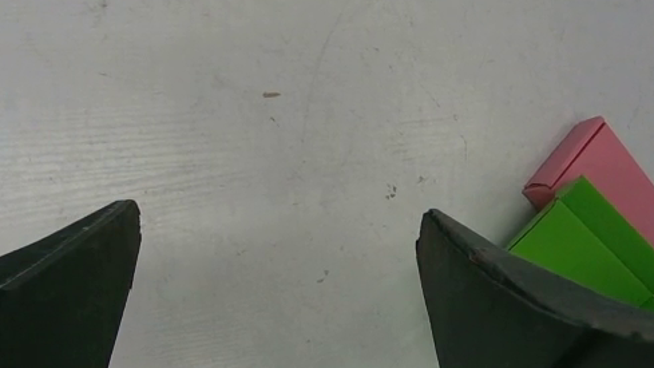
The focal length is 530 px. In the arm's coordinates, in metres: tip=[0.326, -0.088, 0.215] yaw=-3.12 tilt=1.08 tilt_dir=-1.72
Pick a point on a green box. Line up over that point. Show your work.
Green box: at (578, 238)
Where the gripper would land: (197, 231)
Gap right in the picture ≈ 0.279 m
Gap up in the picture ≈ -0.001 m
Picture right, in the arm's axes = (cos(yaw), sin(yaw)) = (cos(-3.12), sin(-3.12)) = (-1.000, -0.022)
Picture up, in the arm's axes = (-sin(yaw), cos(yaw)) = (0.022, -1.000)
Move = gap right × picture right + gap up × picture up = 0.279 × (-1.000, -0.022) + (-0.001) × (0.022, -1.000) = (-0.279, -0.005) m
Goal = tip + move = (0.326, -0.088) + (-0.279, -0.005) = (0.047, -0.093) m
Length of the move = √((-0.279)² + (-0.005)²) = 0.279 m
Lined up already (within 0.02 m)? 0.279 ≥ 0.02, so no
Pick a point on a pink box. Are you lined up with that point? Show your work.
Pink box: at (593, 151)
Where the gripper would land: (197, 231)
Gap right in the picture ≈ 0.301 m
Gap up in the picture ≈ 0.067 m
Picture right, in the arm's axes = (cos(yaw), sin(yaw)) = (cos(-3.12), sin(-3.12)) = (-1.000, -0.022)
Picture up, in the arm's axes = (-sin(yaw), cos(yaw)) = (0.022, -1.000)
Move = gap right × picture right + gap up × picture up = 0.301 × (-1.000, -0.022) + 0.067 × (0.022, -1.000) = (-0.300, -0.074) m
Goal = tip + move = (0.326, -0.088) + (-0.300, -0.074) = (0.026, -0.162) m
Length of the move = √((-0.300)² + (-0.074)²) = 0.309 m
Lined up (within 0.02 m)? 0.309 ≥ 0.02, so no
